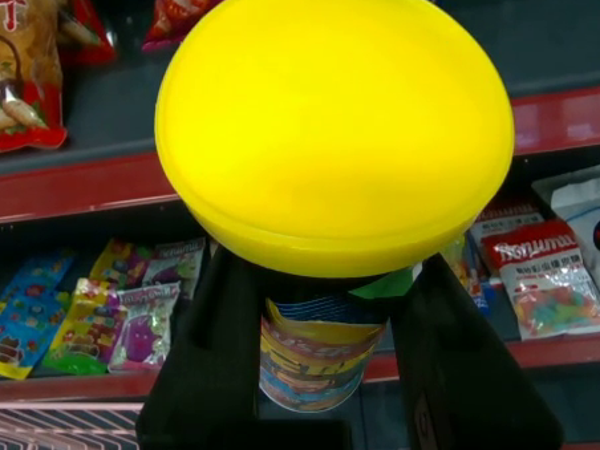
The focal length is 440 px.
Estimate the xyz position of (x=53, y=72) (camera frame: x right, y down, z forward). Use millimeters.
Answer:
(-218, -136, 380)

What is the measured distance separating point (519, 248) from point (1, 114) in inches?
25.87

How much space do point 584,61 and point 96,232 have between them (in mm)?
801

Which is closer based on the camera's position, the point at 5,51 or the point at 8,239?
the point at 5,51

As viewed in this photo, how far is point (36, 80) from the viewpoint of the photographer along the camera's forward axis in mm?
359

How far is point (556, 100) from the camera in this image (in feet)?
0.939

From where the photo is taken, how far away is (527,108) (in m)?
0.290

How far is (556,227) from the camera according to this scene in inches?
25.83

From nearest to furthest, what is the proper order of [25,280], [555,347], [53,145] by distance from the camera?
[53,145] < [555,347] < [25,280]

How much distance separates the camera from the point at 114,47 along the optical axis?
0.462 metres

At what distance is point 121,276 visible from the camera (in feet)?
2.498

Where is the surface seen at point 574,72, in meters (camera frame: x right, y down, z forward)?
(0.184, -0.102, 0.292)

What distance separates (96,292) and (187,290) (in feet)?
0.547

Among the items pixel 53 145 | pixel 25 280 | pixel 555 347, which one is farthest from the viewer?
pixel 25 280

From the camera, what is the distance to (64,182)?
1.100 ft

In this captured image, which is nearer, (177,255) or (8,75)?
(8,75)

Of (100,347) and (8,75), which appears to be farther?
(100,347)

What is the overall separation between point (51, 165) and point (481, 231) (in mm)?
612

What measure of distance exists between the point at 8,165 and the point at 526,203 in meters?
0.727

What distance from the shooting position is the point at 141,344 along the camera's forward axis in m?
0.664

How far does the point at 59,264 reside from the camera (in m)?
0.800

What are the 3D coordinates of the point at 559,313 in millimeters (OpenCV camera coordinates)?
(365, 125, 605)

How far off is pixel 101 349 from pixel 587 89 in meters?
0.699
